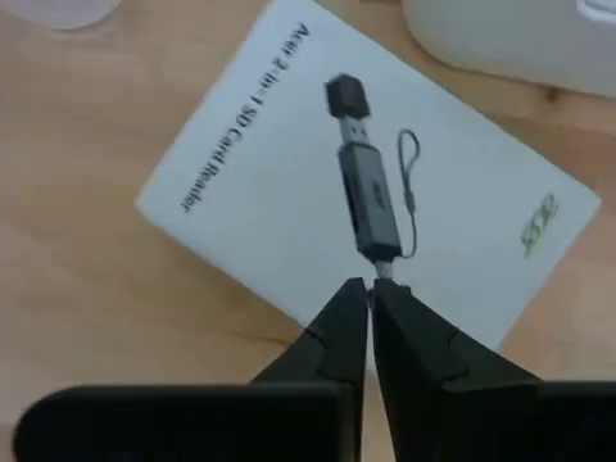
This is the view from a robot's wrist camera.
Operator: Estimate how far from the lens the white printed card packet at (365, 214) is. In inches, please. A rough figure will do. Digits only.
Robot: 5
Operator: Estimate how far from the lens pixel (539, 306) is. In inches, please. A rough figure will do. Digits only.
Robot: 5
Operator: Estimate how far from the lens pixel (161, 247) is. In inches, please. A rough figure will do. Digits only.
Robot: 6
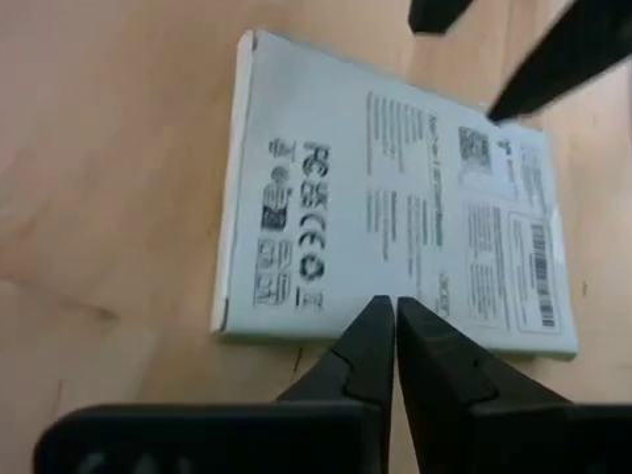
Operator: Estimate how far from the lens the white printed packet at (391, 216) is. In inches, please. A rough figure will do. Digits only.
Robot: 5
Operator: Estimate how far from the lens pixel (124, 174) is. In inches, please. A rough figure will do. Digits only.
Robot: 4
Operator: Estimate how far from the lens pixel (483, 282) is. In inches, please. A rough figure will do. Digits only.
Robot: 5
